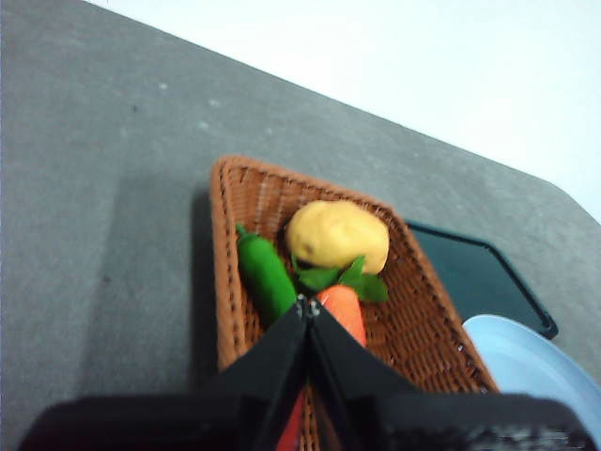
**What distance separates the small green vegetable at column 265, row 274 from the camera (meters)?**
Around 0.303 m.

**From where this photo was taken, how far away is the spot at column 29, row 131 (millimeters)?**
Its depth is about 355 mm.

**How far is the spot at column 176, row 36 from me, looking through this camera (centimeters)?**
About 66.6 cm.

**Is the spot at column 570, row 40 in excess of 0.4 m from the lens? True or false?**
true

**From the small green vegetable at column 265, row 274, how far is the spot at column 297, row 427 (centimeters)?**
Straight line: 19.8 cm.

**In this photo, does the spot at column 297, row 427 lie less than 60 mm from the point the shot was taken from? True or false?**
false

